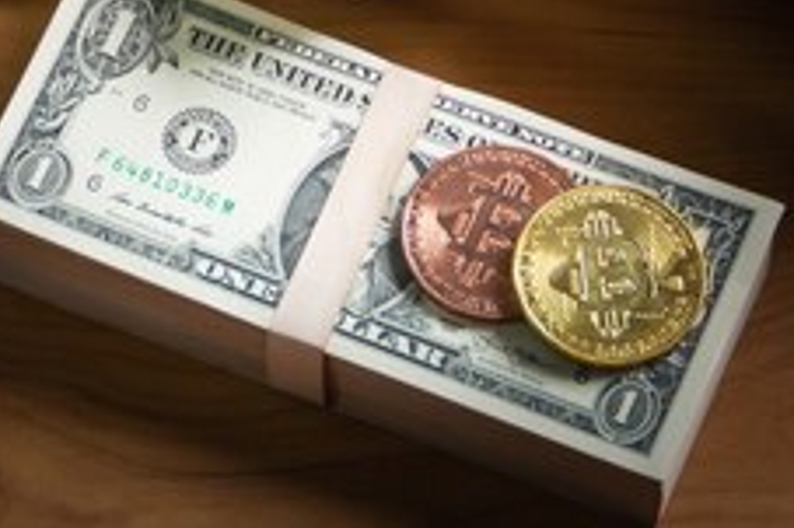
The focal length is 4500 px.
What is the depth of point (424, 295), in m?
0.926
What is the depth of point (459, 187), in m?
0.942
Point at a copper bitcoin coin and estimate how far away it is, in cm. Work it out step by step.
Pixel: (473, 225)
Endpoints: (442, 305), (508, 148)
Size in the image = sqrt((508 - 442)**2 + (305 - 148)**2) = 170 px
Physical size ~ 3.6 cm
Depth = focal length * physical size / size in the image = 4500 * 3.6 / 170 = 95.3 cm
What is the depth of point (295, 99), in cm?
95.6
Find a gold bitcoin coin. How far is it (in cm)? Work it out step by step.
Pixel: (610, 274)
Endpoints: (519, 246), (704, 305)
Size in the image = sqrt((704 - 519)**2 + (305 - 246)**2) = 194 px
Physical size ~ 4.0 cm
Depth = focal length * physical size / size in the image = 4500 * 4.0 / 194 = 92.8 cm
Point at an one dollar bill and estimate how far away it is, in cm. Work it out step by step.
Pixel: (250, 183)
Endpoints: (19, 92), (718, 372)
Size in the image = sqrt((718 - 19)**2 + (372 - 92)**2) = 753 px
Physical size ~ 15.8 cm
Depth = focal length * physical size / size in the image = 4500 * 15.8 / 753 = 94.4 cm
